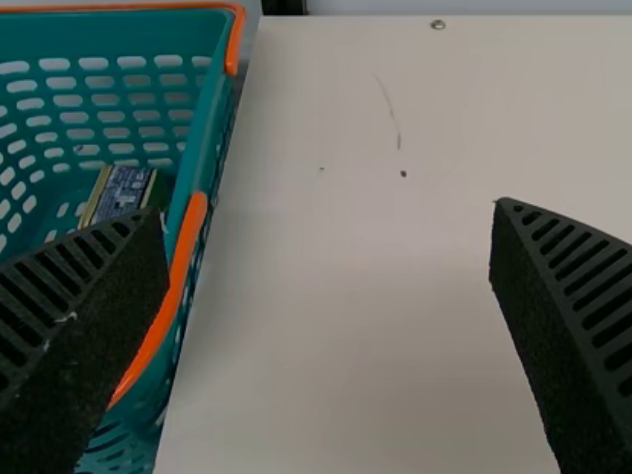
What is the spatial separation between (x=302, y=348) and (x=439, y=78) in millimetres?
274

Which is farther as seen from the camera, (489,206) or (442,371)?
(489,206)

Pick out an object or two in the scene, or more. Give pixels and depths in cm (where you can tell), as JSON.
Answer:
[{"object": "basket", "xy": [212, 46]}, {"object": "can", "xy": [122, 191], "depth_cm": 55.1}]

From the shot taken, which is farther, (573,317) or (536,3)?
(536,3)

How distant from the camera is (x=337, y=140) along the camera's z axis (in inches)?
17.57

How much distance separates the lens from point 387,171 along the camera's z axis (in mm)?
422

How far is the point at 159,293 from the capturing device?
0.439 feet

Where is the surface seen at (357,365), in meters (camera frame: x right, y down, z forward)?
(0.023, 0.069, 0.324)

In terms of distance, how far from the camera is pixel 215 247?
385mm

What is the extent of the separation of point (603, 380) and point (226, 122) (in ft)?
1.28

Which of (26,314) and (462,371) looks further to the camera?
(462,371)

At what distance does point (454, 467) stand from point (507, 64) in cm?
35.3

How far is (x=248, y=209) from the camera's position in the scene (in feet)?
1.33

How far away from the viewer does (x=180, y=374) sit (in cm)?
32.8

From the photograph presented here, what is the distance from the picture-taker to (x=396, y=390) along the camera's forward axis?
31.2cm

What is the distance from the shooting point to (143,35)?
529 millimetres

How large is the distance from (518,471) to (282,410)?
0.12 metres

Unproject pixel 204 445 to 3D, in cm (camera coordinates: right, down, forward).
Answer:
(-5.4, 10.3, 30.2)
